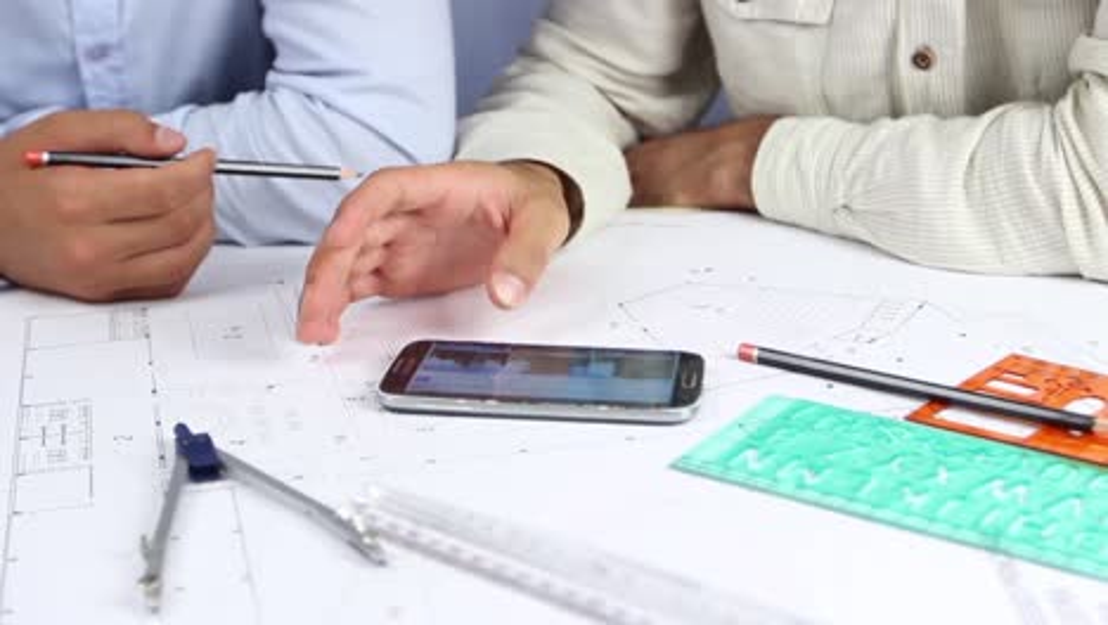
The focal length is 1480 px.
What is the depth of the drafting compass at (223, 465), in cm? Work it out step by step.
Opposite edges: (140, 550), (384, 550)
Actual span across the view: about 10.0 cm
Span in the image = 384 - 140 = 244 px
Depth = focal length * actual span / span in the image = 1480 * 10.0 / 244 = 60.7 cm
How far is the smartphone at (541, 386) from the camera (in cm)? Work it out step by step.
Opposite edges: (384, 373), (702, 390)
Actual span across the view: about 15.2 cm
Span in the image = sqrt((702 - 384)^2 + (390 - 373)^2) = 318 px
Depth = focal length * actual span / span in the image = 1480 * 15.2 / 318 = 70.7 cm
